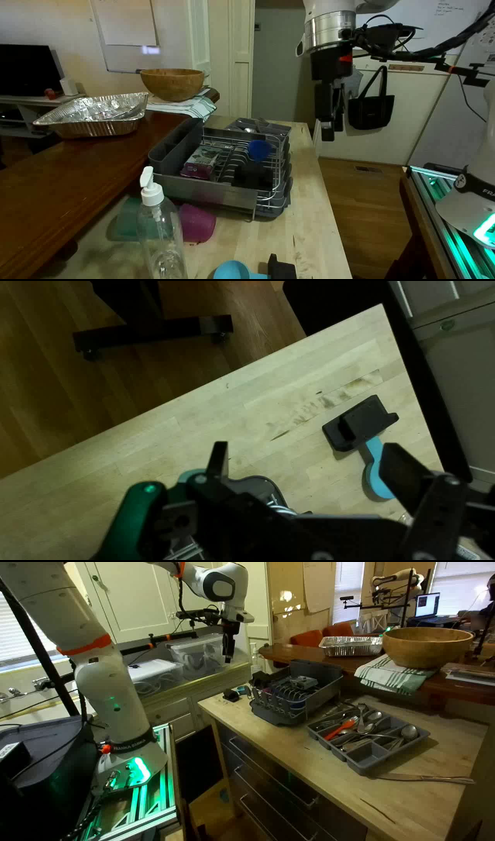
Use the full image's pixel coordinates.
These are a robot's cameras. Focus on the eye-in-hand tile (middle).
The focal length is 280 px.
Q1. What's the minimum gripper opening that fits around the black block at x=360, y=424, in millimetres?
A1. It's about 52 millimetres across.

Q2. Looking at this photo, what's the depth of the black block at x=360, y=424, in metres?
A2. Its depth is about 0.415 metres.

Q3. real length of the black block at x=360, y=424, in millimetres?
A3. My estimate is 98 millimetres.

